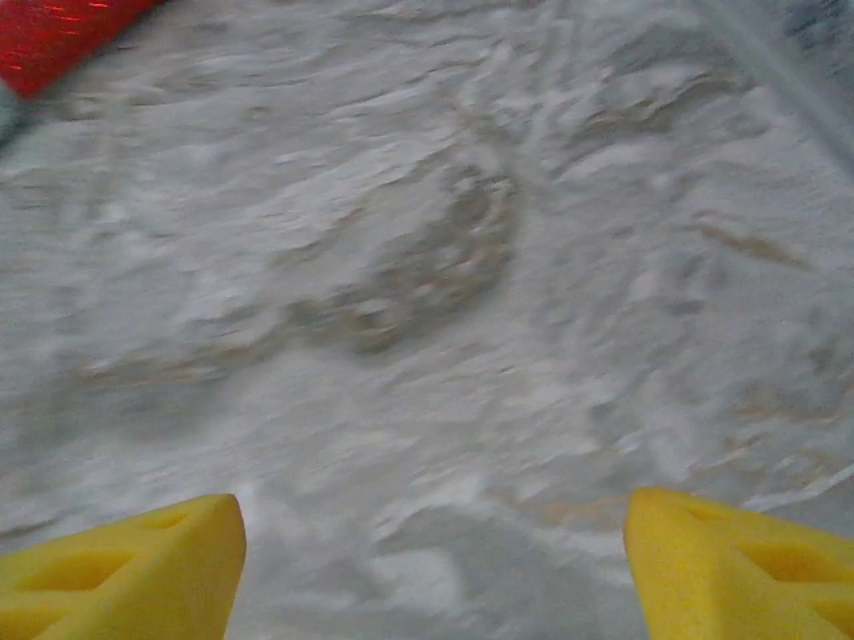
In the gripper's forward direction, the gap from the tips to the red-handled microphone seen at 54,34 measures 240 mm.
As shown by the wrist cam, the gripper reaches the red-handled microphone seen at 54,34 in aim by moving up.
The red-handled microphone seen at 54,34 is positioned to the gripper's left.
